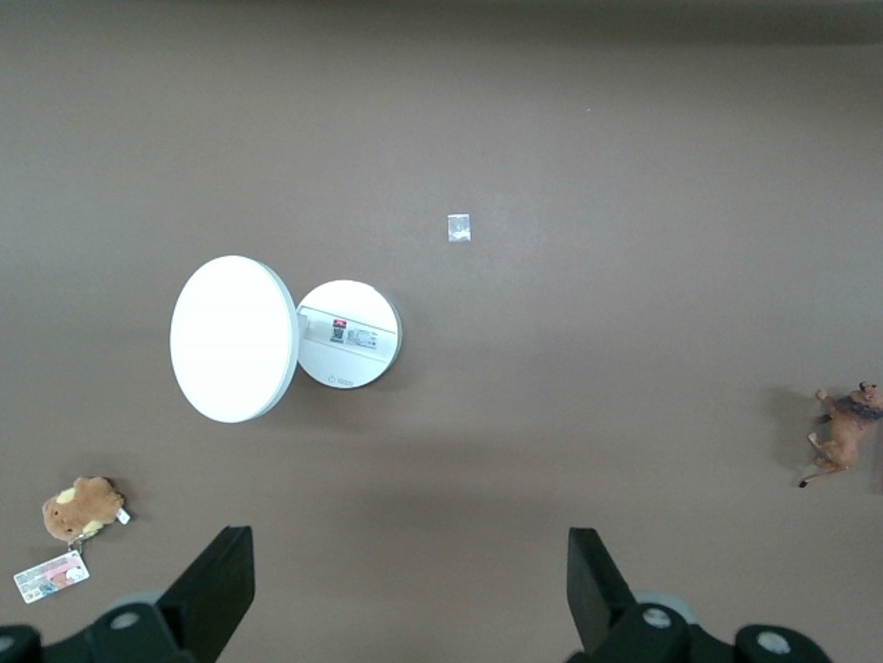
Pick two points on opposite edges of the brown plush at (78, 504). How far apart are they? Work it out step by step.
Actual size ~ 5.8 cm
Opposite edges: (67, 489), (97, 530)
Size in the image = sqrt((97 - 67)**2 + (530 - 489)**2) = 51 px
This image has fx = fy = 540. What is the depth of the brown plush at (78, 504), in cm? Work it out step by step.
Distance = focal length * actual size / size in the image = 540 * 5.8 / 51 = 61.4 cm
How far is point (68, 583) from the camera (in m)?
0.636
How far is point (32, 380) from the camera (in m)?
0.627
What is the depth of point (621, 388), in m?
0.600
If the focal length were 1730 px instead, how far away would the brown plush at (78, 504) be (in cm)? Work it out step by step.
Distance = focal length * actual size / size in the image = 1730 * 5.8 / 51 = 196.7 cm
